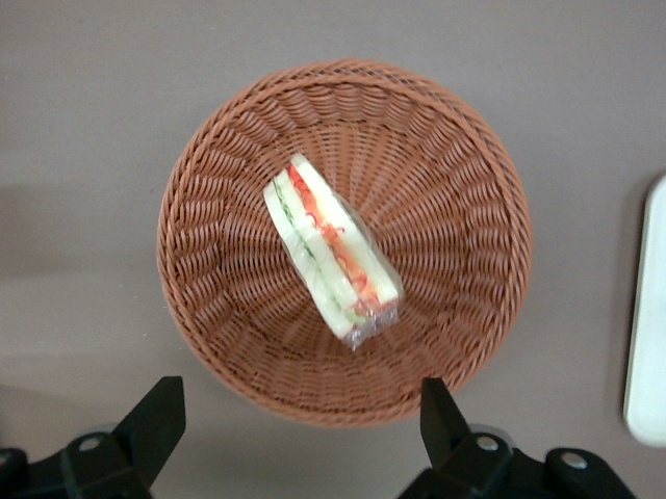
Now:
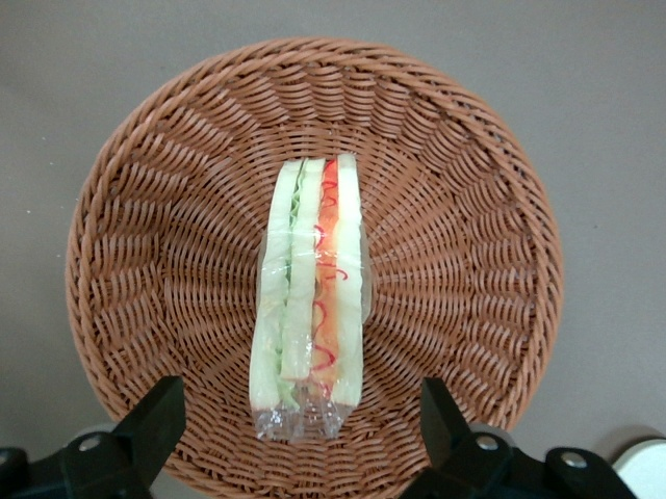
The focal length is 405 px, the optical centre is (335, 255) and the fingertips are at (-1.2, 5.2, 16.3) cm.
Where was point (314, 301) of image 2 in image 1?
[335, 257]
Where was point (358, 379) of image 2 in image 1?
[389, 283]
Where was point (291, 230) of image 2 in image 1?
[294, 227]
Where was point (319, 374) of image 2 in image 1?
[363, 293]
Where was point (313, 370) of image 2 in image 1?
[358, 293]
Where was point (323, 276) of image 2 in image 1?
[330, 239]
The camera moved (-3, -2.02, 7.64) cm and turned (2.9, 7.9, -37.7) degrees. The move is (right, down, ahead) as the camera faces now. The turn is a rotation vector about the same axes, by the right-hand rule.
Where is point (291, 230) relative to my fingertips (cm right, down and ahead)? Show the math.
Same point in image 1: (294, 227)
Lens distortion: small
Without the rotation = (294, 227) rotated by (-2.9, -7.9, 37.7) degrees = (261, 208)
Shift in x = 261 − 291 = -30 px
Pixels from centre = 261 − 335 = -74 px
Depth = (focal length × move right − pixels from centre × move ahead) / shift = (405 × (-3) − (-74) × 7.64) / (-30) = (-1215 − (-565.36)) / (-30) = -649.64 / (-30) = 21.7 cm
Right of the camera = (x − centre x) × depth / focal length = (291 − 335) × 21.7 / 405 = -2.4 cm
Down from the camera = (y − centre y) × depth / focal length = (230 − 255) × 21.7 / 405 = -1.3 cm
From the fingertips = (right, down, depth) − fingertips = (-2.4, -1.3, 21.7) − (-1.2, 5.2, 16.3) = (-1.2, -6.5, 5.4) cm
Between the fingers? no
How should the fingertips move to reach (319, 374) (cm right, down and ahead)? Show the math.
Same point in image 1: (363, 293)
Lens distortion: small
Without the rotation = (363, 293) rotated by (-2.9, -7.9, 37.7) degrees = (275, 304)
Shift in y = 304 − 374 = -70 px
Pixels from centre = 304 − 255 = 49 px
Depth = (focal length × move down − pixels from centre × move ahead) / shift = (405 × (-2.02) − 49 × 7.64) / (-70) = (-818.1 − 374.36) / (-70) = -1192.46 / (-70) = 17.0 cm
Right of the camera = (x − centre x) × depth / focal length = (319 − 335) × 17.0 / 405 = -0.7 cm
Down from the camera = (y − centre y) × depth / focal length = (374 − 255) × 17.0 / 405 = 5.0 cm
From the fingertips = (right, down, depth) − fingertips = (-0.7, 5.0, 17.0) − (-1.2, 5.2, 16.3) = (0.5, -0.2, 0.7) cm
Between the fingers? maybe
